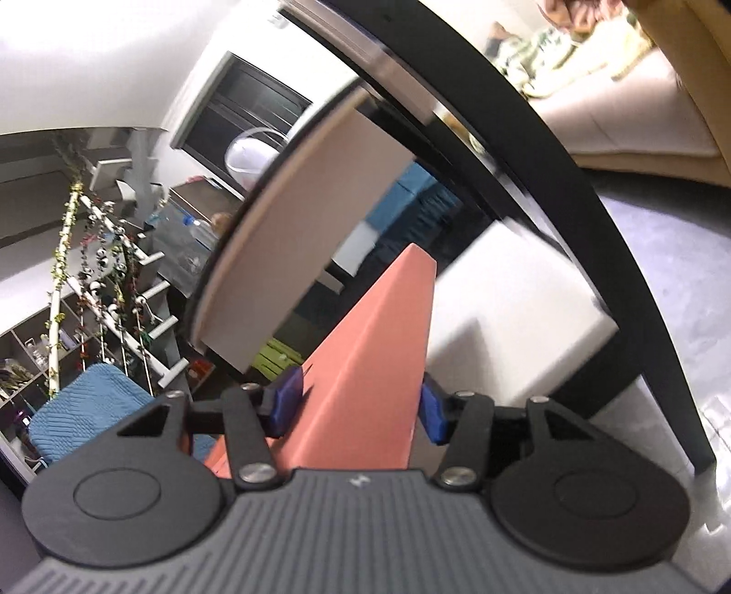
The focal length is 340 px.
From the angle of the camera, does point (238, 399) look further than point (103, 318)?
No

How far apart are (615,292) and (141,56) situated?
254.6 centimetres

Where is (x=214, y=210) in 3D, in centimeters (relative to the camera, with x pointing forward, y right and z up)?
(208.6, -94.9, 57.4)

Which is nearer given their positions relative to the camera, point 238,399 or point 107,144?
point 238,399

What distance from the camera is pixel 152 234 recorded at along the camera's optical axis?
2.065 meters

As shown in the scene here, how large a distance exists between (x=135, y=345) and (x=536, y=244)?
166.4 cm

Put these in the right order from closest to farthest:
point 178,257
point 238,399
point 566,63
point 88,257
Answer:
point 238,399, point 566,63, point 88,257, point 178,257

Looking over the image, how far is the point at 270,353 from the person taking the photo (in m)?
2.012

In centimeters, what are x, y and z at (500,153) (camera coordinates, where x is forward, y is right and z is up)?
(16.4, 7.8, 7.9)

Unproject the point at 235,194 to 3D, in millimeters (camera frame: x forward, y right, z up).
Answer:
(2429, -934, 789)

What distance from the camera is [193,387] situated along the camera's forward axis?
229.2 centimetres

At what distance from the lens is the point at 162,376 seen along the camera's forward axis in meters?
1.380

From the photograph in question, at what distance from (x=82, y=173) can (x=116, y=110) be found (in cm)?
58.6

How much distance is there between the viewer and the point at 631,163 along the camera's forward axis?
1.884ft

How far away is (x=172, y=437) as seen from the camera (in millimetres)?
65

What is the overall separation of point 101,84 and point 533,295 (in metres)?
2.407

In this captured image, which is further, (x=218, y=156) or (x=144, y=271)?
(x=218, y=156)

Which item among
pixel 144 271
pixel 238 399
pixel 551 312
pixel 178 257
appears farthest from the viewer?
pixel 178 257

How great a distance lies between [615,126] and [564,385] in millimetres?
645

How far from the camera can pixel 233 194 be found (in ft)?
7.857

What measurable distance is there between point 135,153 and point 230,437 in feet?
9.349

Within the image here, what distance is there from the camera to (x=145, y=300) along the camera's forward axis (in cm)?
158.1

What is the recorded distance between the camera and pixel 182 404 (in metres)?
0.081
